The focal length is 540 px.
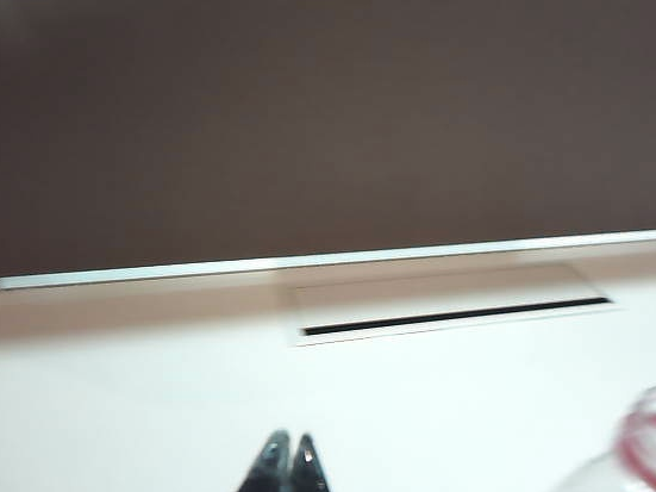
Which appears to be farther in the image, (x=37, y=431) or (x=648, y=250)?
(x=648, y=250)

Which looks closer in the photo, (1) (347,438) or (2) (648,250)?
(1) (347,438)

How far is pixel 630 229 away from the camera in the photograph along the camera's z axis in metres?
0.750

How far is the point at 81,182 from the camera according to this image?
0.541 metres

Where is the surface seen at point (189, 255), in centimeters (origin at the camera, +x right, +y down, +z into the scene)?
(-15.5, 1.1, 61.2)

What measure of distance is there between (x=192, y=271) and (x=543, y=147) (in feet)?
1.450

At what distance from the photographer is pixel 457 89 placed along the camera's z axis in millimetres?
573

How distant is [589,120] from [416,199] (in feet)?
0.738

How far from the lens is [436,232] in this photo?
67.5 centimetres

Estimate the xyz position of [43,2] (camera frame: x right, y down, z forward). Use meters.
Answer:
(-0.233, -0.199, 0.450)

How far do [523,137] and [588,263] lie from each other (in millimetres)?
210

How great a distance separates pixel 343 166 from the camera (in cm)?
59.3

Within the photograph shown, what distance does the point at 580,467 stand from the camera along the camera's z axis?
0.409m

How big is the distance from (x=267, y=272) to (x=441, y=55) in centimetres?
31.5

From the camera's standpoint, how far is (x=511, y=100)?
0.594 meters

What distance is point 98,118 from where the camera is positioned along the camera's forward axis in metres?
0.510

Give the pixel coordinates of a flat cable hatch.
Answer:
(455,313)
